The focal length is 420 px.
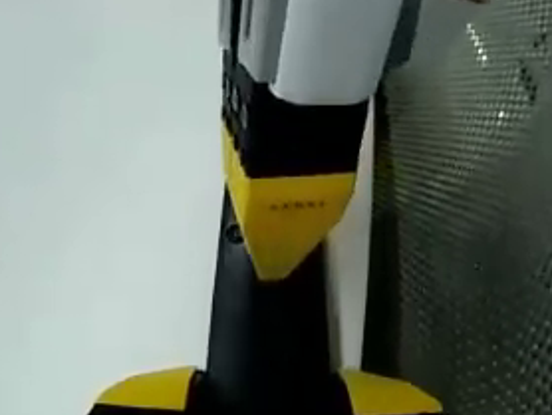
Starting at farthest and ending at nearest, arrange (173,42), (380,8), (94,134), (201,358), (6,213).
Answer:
(173,42), (94,134), (6,213), (201,358), (380,8)

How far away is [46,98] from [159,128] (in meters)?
0.09

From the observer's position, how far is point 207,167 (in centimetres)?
19.3

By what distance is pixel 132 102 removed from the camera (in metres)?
0.23

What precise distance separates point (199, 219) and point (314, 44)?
120mm

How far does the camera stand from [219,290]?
0.12 m

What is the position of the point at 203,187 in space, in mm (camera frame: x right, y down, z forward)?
(-32, -9, 185)

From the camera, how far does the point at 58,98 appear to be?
23.3 cm

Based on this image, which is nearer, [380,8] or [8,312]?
[380,8]

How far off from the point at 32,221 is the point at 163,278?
74mm

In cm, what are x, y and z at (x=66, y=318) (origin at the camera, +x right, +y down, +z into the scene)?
(-7.9, 4.4, 14.2)

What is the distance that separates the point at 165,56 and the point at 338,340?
0.693ft

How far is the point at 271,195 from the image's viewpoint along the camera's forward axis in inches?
3.71

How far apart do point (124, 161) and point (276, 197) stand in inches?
5.01

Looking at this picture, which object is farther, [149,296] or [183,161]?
[183,161]

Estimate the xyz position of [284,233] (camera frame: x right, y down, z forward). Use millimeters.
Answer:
(2, 7, 105)

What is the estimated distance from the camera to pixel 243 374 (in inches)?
4.16

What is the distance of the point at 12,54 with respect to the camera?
276 mm

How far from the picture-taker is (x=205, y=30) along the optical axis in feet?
0.92

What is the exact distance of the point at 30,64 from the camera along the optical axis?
0.865 ft

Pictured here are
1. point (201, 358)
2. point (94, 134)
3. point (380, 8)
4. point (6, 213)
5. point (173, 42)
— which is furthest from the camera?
point (173, 42)
